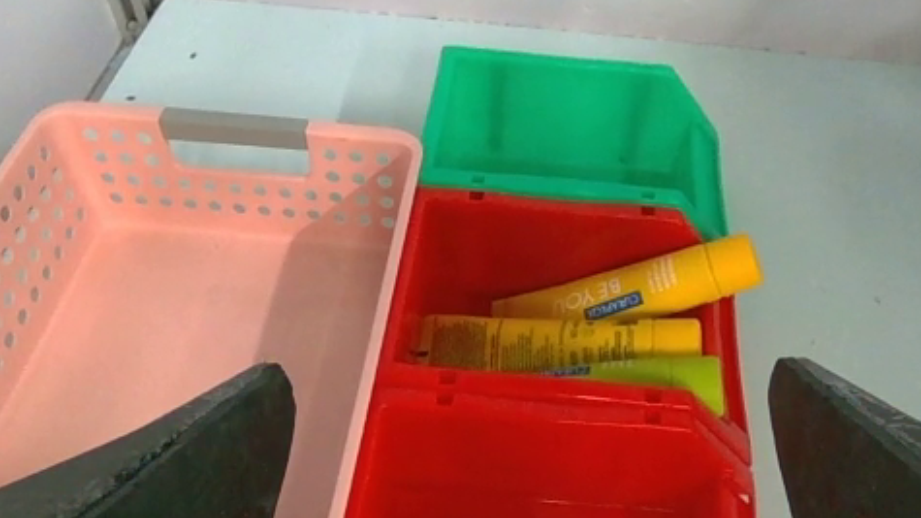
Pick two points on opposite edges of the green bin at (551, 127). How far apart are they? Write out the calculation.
True size ≈ 17.9 cm
Opposite edges: (430, 103), (718, 158)
Size in the image = √((718 - 430)² + (158 - 103)²) = 293 px
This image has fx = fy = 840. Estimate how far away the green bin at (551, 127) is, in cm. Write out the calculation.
Distance from the camera = focal length · true size / size in the image = 840 · 17.9 / 293 = 51.3 cm
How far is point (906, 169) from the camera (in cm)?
58.3
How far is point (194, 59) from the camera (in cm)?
61.2
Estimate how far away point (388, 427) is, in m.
0.359
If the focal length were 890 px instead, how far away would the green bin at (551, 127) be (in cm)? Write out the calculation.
Distance from the camera = focal length · true size / size in the image = 890 · 17.9 / 293 = 54.4 cm
